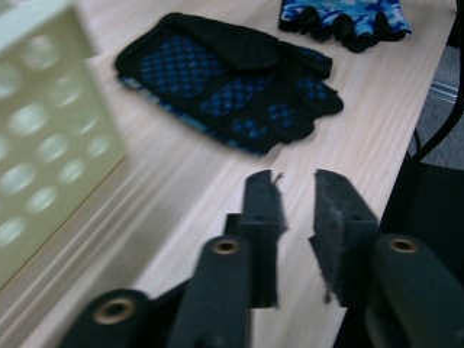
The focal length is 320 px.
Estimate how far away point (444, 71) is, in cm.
124.7
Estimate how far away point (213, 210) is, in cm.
14.6
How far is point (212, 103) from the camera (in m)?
0.17
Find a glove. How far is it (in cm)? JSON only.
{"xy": [229, 77], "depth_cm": 18.0}
